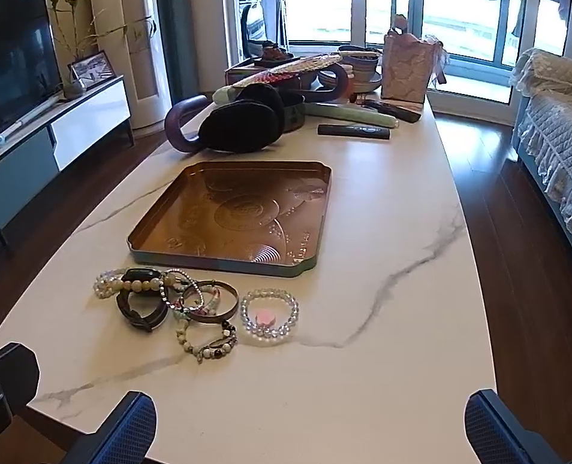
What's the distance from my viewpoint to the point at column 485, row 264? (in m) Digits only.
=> 0.980
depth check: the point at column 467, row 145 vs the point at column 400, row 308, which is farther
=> point at column 467, row 145
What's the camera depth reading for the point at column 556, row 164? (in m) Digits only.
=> 1.079
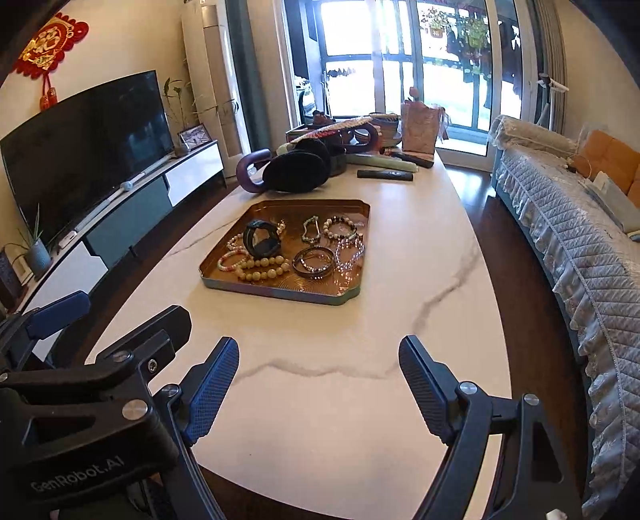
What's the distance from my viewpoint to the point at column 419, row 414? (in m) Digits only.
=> 0.194
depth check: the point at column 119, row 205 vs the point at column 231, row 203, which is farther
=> point at column 119, row 205
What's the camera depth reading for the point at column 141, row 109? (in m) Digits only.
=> 0.936
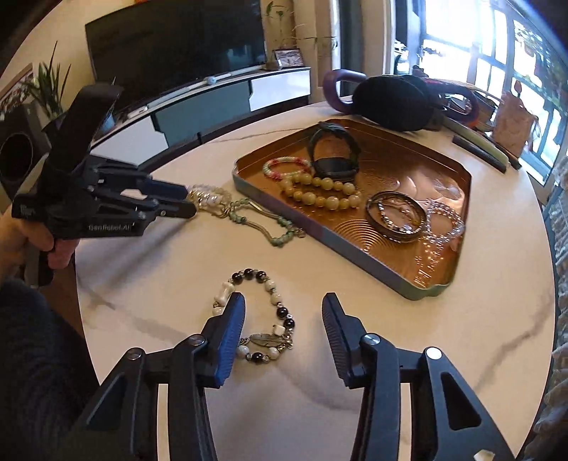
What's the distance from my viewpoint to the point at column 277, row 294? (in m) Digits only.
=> 0.150
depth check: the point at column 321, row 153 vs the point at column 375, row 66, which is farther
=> point at column 375, row 66
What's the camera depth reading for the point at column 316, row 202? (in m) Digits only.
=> 0.206
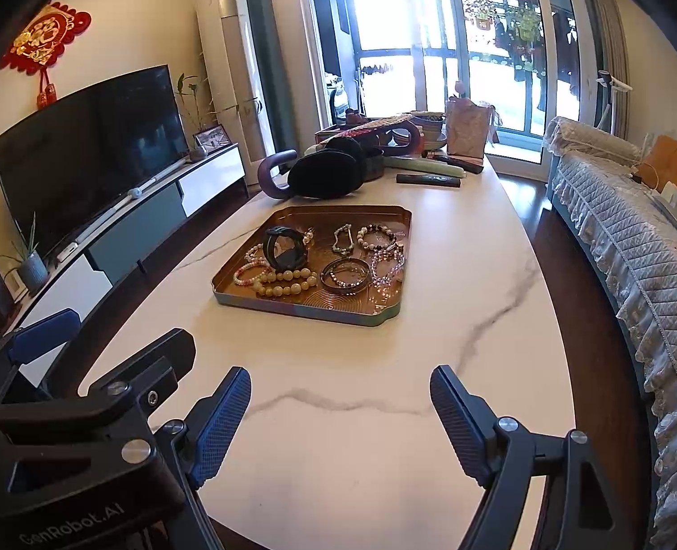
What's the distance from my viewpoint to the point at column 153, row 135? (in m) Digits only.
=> 1.104
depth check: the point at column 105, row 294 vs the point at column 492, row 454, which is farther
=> point at column 105, row 294
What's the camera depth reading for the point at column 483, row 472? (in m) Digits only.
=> 0.054
